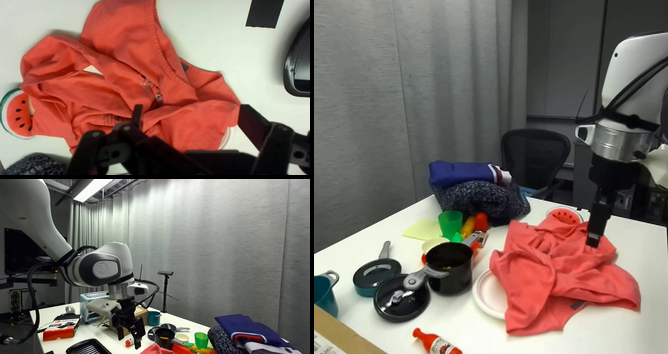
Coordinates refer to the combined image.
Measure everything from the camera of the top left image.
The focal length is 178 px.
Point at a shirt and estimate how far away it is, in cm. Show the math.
Position in the image: (125, 31)
Edge pixels: (22, 78), (221, 73)
Apparent size = √((221 − 22)² + (78 − 73)²) = 199 px
Real size ≈ 37.7 cm
Depth = focal length × real size / apparent size = 178 × 37.7 / 199 = 33.7 cm
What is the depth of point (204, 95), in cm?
35.5
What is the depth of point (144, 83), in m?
0.349
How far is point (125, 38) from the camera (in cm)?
32.1
